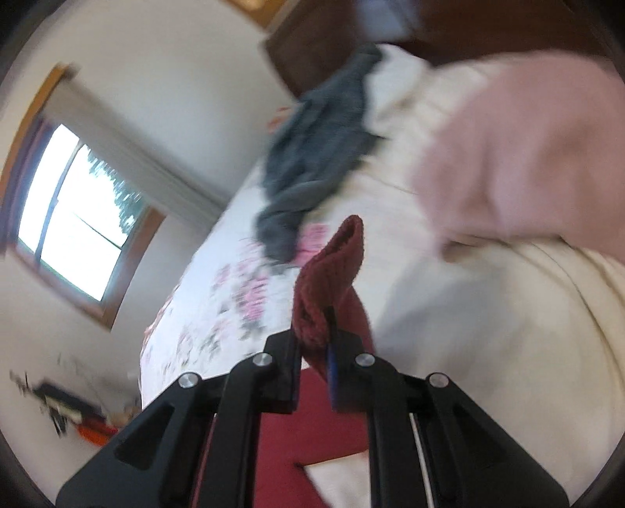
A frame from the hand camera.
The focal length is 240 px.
how far is it the grey garment at pixel (313, 156) to the point at (427, 113)
1) 29 centimeters
2) 62 centimeters
3) 14 centimeters
1) 29 centimeters
Distance of the point at (452, 407) relative to the point at (250, 110)?
1) 381 centimeters
2) 95 centimeters
3) 47 centimeters
4) 190 centimeters
4) 190 centimeters
depth from camera for the grey garment at pixel (313, 156)
1) 55 centimeters
2) 178 centimeters
3) 99 centimeters
1) 55 centimeters
How far off is the point at (224, 203) from whoever took this picture?
1) 80 centimeters
2) 39 centimeters
3) 165 centimeters
4) 338 centimeters
3) 165 centimeters
Let me know how far beyond the point at (250, 110) the point at (160, 304) sits along the viewing direction.
1) 29 centimeters
2) 10 centimeters
3) 17 centimeters
4) 6 centimeters
1) 29 centimeters
Pick the nearer of the point at (452, 407) and the point at (427, 151).
1) the point at (452, 407)
2) the point at (427, 151)
1) the point at (452, 407)
Estimate the distance between the camera and the point at (427, 113).
1) 16 centimeters
2) 35 centimeters
3) 74 centimeters
4) 8 centimeters
2) 35 centimeters
How long would a straight line from the point at (441, 290) to the point at (160, 304) be?
1) 216 centimeters
2) 368 centimeters
1) 216 centimeters
